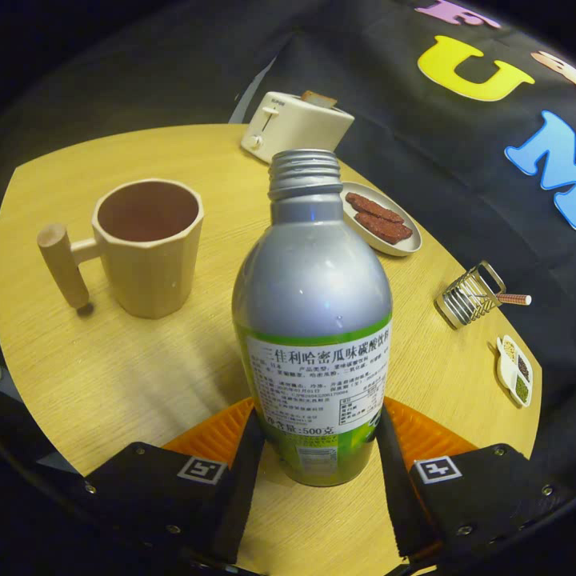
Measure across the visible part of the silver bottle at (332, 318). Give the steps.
Real size: about 5.6 cm
Edge pixels: (233, 318), (391, 318)
Apparent size = 391 - 233 = 158 px
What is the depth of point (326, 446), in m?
0.099
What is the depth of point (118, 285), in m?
0.160
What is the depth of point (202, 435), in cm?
9.4
